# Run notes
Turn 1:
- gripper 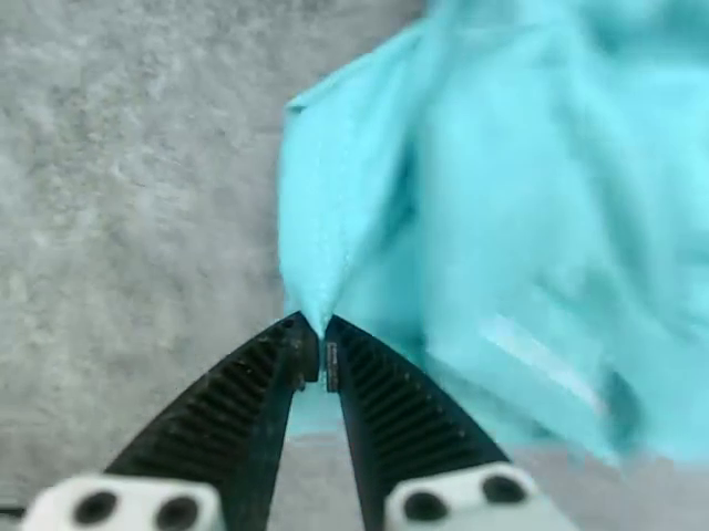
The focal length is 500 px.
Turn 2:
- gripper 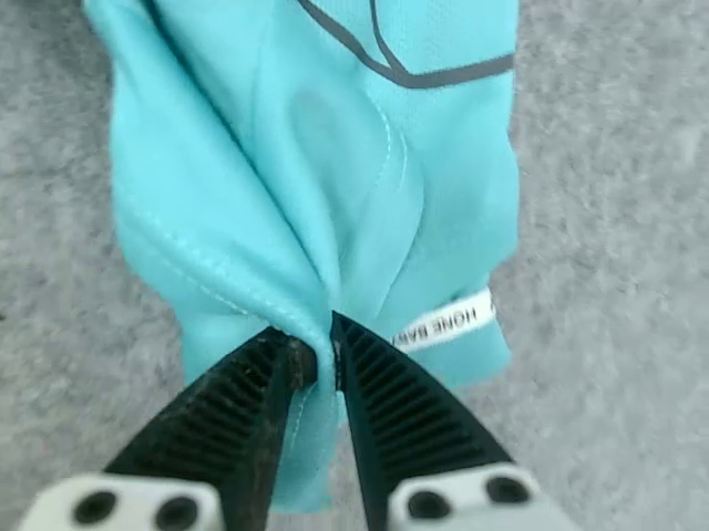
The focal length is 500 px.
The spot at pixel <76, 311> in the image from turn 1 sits 15.3 cm from the camera.
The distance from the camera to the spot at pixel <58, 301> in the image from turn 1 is 15.1 cm.
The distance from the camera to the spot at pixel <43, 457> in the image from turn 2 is 17.3 cm.
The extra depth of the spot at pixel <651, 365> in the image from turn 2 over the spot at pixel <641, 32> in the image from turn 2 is 7.6 cm.
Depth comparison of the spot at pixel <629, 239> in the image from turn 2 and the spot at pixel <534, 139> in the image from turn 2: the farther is the spot at pixel <629, 239> in the image from turn 2.
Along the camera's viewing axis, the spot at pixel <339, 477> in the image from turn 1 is 19.0 cm out.
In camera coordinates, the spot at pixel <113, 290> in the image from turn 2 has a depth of 15.7 cm.
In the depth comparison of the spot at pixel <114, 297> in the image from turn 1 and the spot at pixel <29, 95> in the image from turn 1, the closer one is the spot at pixel <29, 95> in the image from turn 1.
